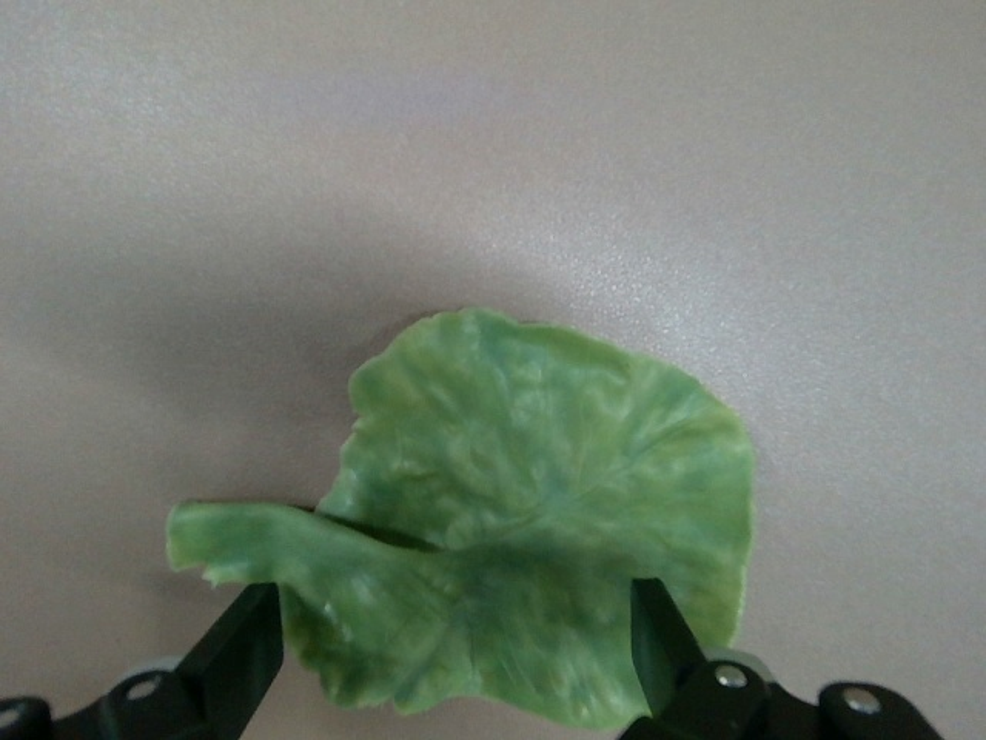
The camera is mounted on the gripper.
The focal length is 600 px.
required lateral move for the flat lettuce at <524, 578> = right
